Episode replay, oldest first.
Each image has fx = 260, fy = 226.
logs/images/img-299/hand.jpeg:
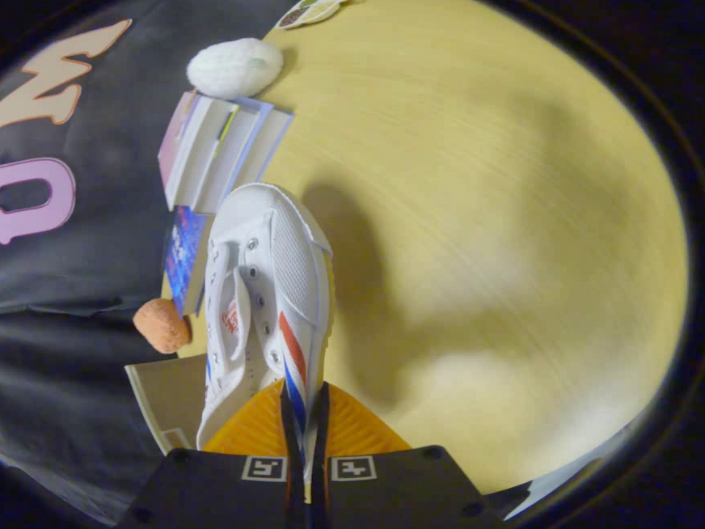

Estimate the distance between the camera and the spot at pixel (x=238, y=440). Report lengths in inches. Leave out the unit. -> 2.8
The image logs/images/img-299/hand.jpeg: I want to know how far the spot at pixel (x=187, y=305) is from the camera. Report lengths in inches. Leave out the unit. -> 16.2
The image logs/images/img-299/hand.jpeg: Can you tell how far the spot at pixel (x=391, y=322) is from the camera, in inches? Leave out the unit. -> 8.5
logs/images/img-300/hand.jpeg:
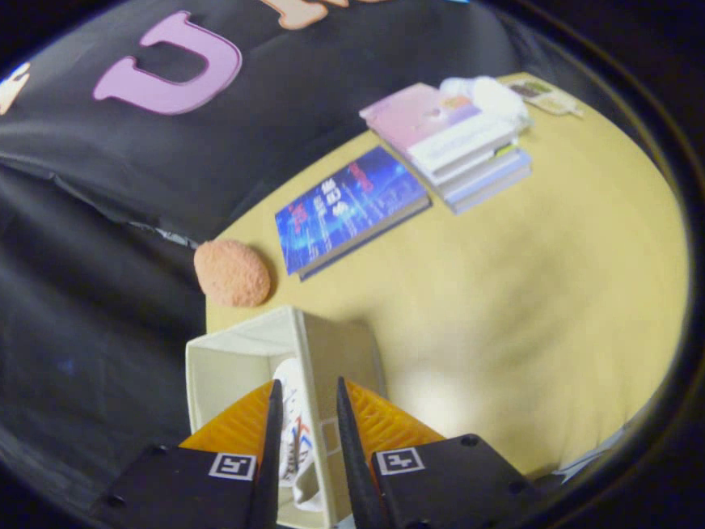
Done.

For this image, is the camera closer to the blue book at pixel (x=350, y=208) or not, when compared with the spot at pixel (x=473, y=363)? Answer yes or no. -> no
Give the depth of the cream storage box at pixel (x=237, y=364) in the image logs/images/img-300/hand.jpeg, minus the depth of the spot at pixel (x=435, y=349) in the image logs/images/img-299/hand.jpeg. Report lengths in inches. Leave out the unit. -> 5.1
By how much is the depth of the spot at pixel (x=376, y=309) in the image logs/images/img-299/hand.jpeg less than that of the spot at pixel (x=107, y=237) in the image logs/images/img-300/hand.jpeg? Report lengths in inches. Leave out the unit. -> 9.9
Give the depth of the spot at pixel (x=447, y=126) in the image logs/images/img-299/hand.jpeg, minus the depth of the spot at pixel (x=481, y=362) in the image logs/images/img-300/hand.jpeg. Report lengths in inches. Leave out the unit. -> -3.7
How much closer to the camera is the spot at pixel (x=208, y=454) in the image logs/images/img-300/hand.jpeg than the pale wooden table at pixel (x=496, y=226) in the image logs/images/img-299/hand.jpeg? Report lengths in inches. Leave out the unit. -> 4.4
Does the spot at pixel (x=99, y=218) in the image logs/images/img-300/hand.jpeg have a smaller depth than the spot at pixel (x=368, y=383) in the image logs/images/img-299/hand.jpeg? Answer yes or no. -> no
